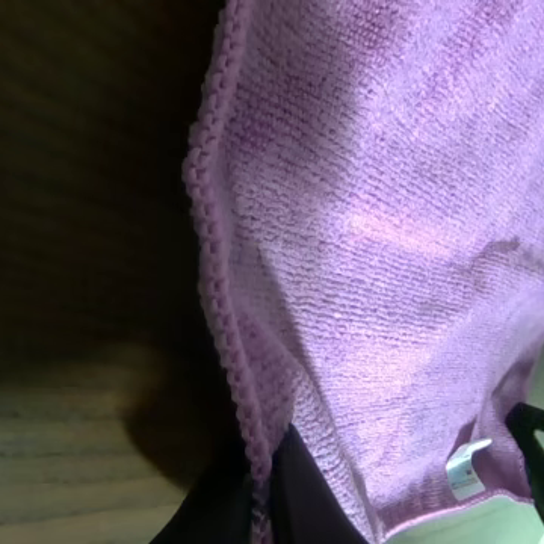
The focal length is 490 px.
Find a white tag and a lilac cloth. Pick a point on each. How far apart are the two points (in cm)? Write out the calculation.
White tag: pixel (467, 485), depth ≈ 27.7 cm
Lilac cloth: pixel (432, 136), depth ≈ 13.9 cm
Gap in the image plane ≈ 17.4 cm
Depth gap = 27.7 - 13.9 = 13.8 cm
Straight-line distance = √(gap in the image plane² + depth gap²) = √(17.4² + 13.8²) = 22.2 cm
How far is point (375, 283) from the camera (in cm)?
14.8
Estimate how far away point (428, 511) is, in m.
0.245
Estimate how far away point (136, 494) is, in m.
0.123
